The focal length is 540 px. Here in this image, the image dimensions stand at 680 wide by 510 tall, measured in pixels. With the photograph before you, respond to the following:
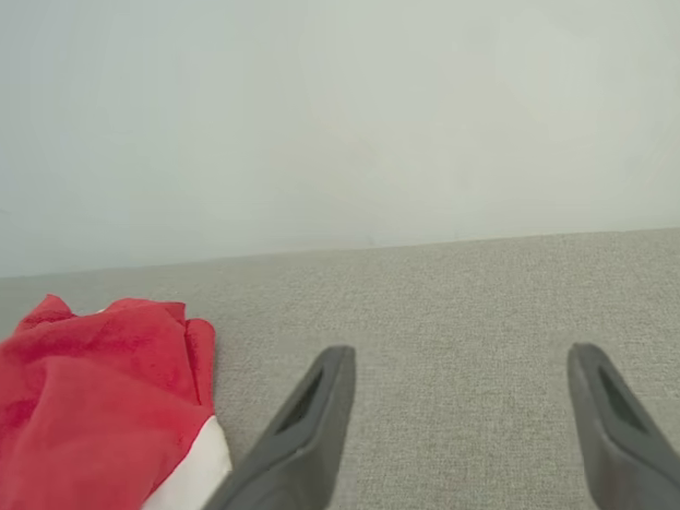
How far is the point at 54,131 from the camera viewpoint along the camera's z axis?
0.66m

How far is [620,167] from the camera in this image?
0.49 m

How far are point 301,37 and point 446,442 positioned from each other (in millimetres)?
421

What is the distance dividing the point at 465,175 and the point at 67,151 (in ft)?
1.42

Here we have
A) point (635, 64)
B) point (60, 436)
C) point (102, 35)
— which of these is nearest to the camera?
point (60, 436)

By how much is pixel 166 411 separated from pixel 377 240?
38.5 centimetres

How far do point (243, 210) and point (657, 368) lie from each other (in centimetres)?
49.3

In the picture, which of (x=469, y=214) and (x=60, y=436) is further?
(x=469, y=214)

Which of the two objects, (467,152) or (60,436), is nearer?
(60,436)

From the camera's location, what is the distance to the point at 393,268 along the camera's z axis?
1.331ft

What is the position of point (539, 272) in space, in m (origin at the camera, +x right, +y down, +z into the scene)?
(0.134, 0.011, 0.348)

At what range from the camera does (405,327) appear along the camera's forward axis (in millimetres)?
322

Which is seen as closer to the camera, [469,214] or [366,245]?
[469,214]

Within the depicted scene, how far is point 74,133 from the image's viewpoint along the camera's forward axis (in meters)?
0.66

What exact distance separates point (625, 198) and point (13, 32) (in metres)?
0.63

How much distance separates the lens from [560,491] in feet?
0.65

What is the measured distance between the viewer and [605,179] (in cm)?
50.3

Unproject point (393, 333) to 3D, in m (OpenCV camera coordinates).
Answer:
(0.031, 0.047, 0.318)

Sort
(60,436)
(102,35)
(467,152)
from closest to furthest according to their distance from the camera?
(60,436), (467,152), (102,35)

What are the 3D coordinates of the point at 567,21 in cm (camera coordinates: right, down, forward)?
(19.6, -20.8, 45.3)

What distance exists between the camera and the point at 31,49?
624 millimetres

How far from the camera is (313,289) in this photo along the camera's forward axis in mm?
394

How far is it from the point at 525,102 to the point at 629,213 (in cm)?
15.9
